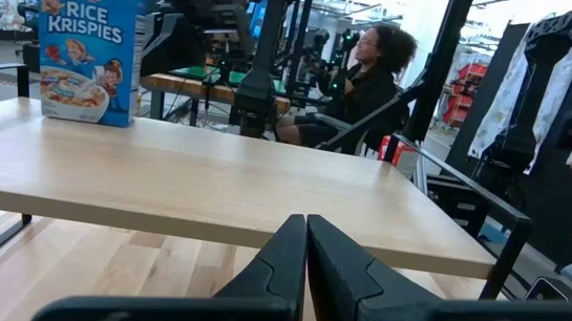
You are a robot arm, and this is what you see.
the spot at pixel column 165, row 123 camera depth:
35.3 centimetres
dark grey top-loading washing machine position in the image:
not found
